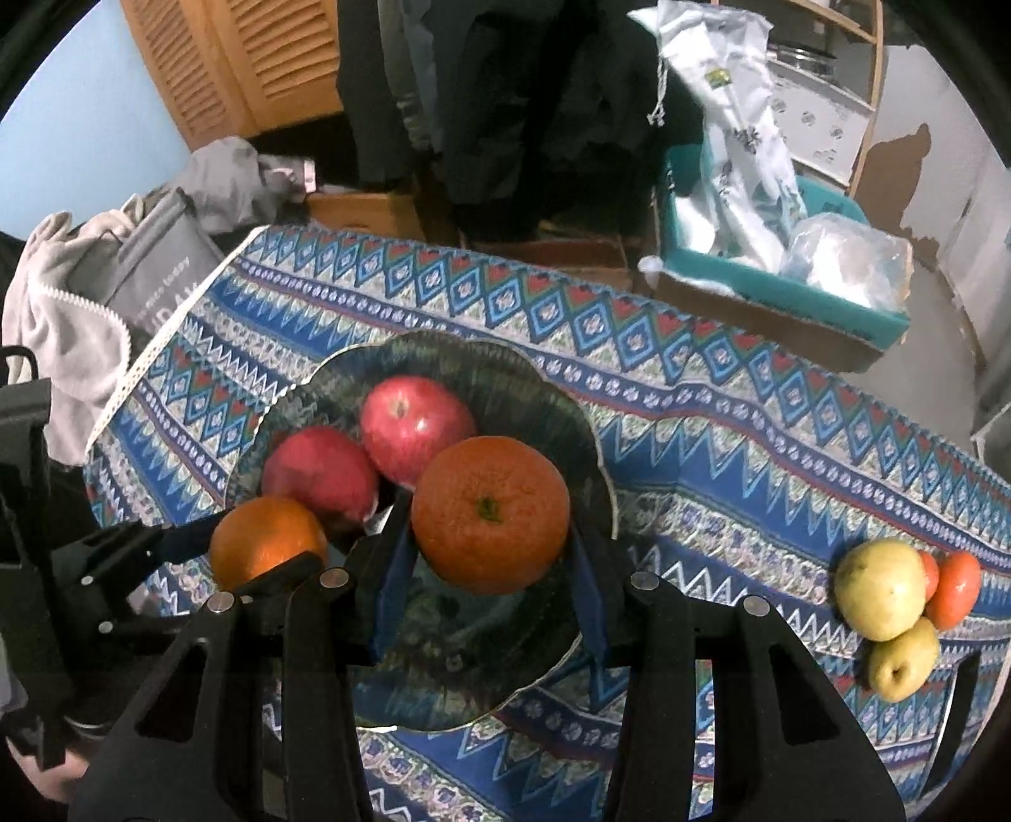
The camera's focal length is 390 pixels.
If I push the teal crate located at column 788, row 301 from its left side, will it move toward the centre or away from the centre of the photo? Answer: Away from the centre.
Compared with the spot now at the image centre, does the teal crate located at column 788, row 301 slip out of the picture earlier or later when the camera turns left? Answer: Earlier.
